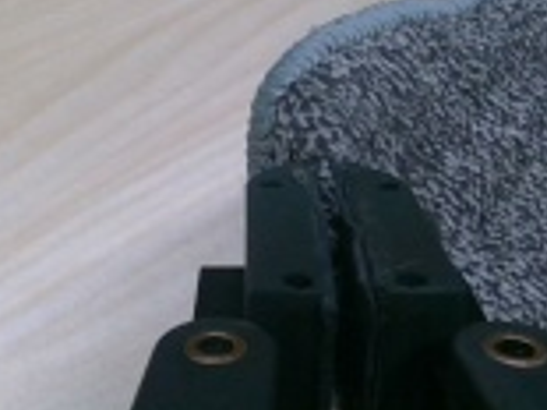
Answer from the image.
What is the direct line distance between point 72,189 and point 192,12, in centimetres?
7.9 centimetres
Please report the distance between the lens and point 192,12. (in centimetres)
26.0 centimetres
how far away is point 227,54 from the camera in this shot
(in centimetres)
25.0 centimetres
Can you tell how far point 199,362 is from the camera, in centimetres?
7.2 centimetres
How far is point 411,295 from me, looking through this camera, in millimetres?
80 millimetres
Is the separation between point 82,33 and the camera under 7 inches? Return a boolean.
False
